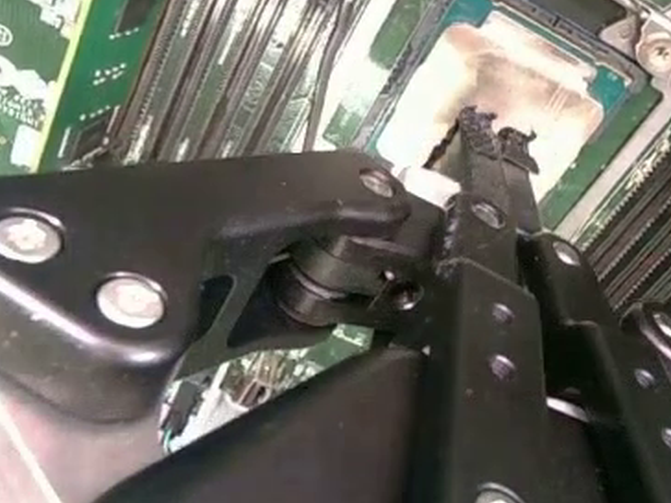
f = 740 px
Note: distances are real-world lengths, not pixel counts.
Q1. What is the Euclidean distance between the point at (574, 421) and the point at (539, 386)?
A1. about 12 mm

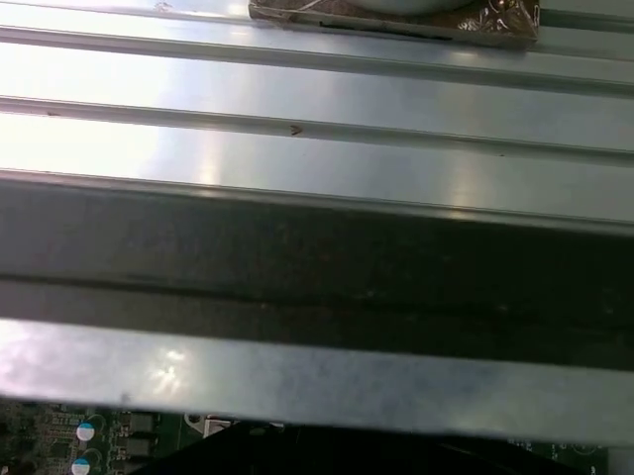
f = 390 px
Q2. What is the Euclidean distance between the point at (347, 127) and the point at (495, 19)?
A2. about 98 mm

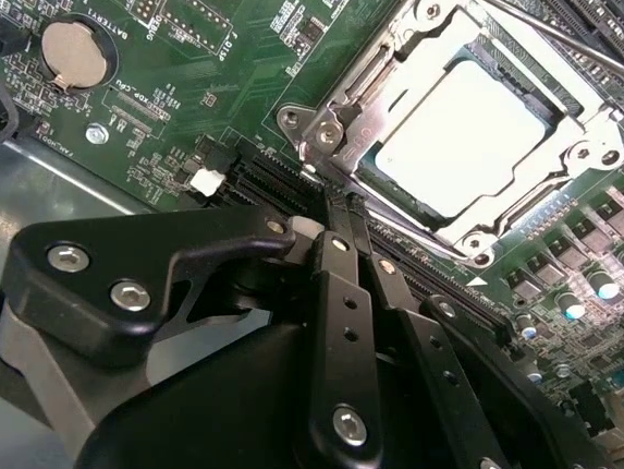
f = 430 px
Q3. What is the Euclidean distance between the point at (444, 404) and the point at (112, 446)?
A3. about 53 mm

